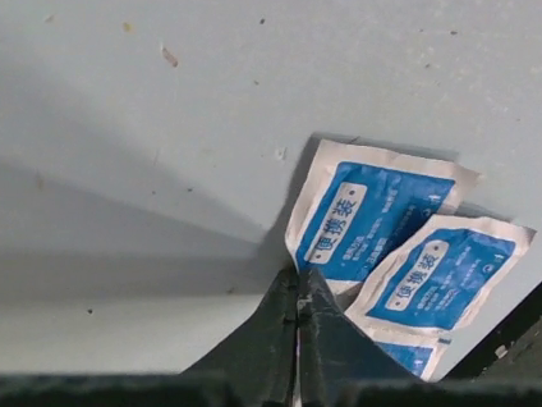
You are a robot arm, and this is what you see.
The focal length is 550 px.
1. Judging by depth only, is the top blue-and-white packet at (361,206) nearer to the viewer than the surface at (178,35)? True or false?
False
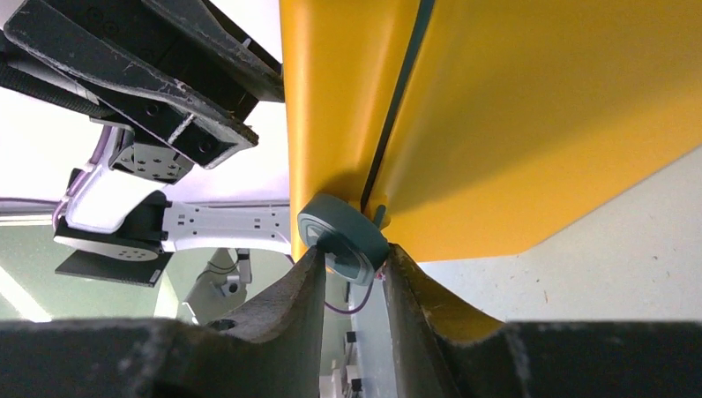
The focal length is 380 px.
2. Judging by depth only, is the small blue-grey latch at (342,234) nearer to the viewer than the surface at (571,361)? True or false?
False
